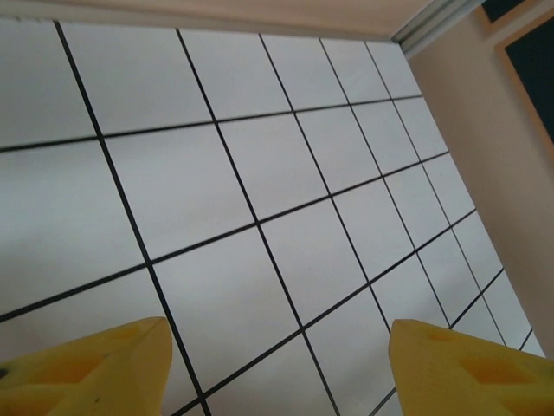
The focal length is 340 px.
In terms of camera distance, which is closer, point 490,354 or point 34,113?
point 490,354

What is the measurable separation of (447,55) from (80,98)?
1.856 feet

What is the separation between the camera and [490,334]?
454mm

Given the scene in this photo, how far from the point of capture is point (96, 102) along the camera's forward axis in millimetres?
257

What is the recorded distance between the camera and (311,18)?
42.9cm

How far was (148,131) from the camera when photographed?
274mm

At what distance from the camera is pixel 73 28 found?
0.866ft

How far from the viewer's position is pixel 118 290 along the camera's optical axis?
0.746 feet

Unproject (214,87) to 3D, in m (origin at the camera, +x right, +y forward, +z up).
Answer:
(-0.058, 0.323, 0.116)

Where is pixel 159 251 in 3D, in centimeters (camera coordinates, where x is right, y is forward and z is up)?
(-8.5, 25.0, -3.1)

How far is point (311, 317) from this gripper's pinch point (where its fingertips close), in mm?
222

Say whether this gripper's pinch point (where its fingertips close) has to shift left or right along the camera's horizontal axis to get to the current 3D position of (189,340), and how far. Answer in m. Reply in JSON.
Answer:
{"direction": "left", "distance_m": 0.063}

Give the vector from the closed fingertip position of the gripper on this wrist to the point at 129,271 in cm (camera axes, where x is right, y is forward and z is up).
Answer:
(-10.2, 14.2, -0.8)

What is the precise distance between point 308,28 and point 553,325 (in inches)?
23.15

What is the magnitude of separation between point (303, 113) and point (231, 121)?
0.096m

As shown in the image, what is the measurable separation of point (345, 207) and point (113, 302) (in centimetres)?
24.5

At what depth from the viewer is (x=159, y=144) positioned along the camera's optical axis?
275mm

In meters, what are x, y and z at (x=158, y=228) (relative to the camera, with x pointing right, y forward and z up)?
(-0.087, 0.255, -0.014)

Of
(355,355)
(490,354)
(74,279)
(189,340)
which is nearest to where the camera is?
(490,354)

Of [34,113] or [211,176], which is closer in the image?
[34,113]

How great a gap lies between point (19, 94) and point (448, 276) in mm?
479

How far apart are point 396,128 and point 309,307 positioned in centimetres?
29.8

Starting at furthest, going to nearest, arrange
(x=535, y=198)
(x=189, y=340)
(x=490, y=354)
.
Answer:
(x=535, y=198)
(x=189, y=340)
(x=490, y=354)

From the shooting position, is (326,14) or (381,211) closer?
(381,211)

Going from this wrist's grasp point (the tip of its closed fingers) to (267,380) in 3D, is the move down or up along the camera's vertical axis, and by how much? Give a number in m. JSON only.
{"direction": "down", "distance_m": 0.099}

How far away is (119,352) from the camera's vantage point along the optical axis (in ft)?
0.232

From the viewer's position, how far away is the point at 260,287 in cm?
28.7
